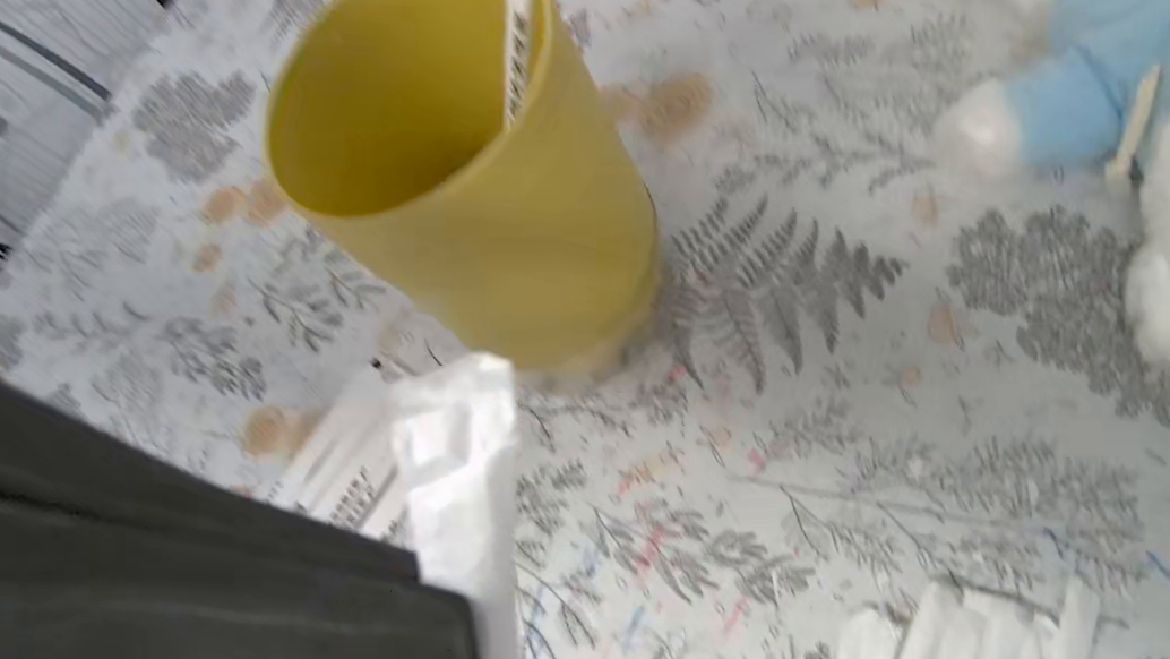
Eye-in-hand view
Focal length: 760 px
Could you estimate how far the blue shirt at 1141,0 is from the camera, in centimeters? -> 28.4
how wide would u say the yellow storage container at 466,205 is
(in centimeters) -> 10.0
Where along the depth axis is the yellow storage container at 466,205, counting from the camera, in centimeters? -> 24.8
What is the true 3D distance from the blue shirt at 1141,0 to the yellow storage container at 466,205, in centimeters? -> 25.7
